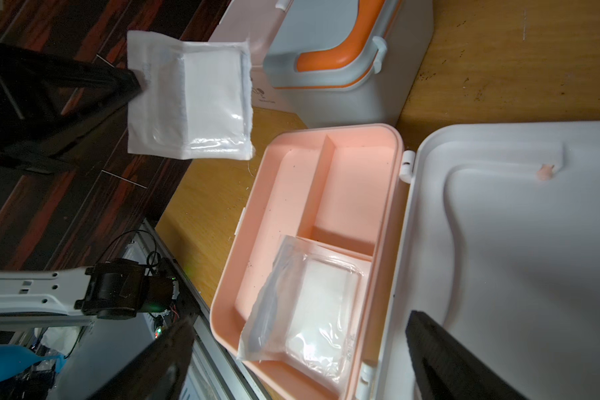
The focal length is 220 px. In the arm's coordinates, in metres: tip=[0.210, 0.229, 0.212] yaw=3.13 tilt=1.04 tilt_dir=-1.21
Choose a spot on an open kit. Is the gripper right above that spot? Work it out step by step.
Open kit: at (354, 193)
Going straight down, the gripper lands at: (358, 324)
Error right in the picture ≈ 0.001 m
Error up in the picture ≈ 0.106 m
Picture right, in the arm's axes = (cos(yaw), sin(yaw)) = (cos(3.13), sin(3.13)) = (-1.000, 0.012)
Picture up, in the arm's axes = (-sin(yaw), cos(yaw)) = (-0.012, -1.000)
Move = error right × picture right + error up × picture up = 0.001 × (-1.000, 0.012) + 0.106 × (-0.012, -1.000) = (-0.002, -0.106) m
New position = tip + move = (0.210, 0.229) + (-0.002, -0.106) = (0.208, 0.123) m
Distance to move = √((-0.002)² + (-0.106)²) = 0.106 m
Lined up (within 0.02 m)? 0.106 ≥ 0.02, so no
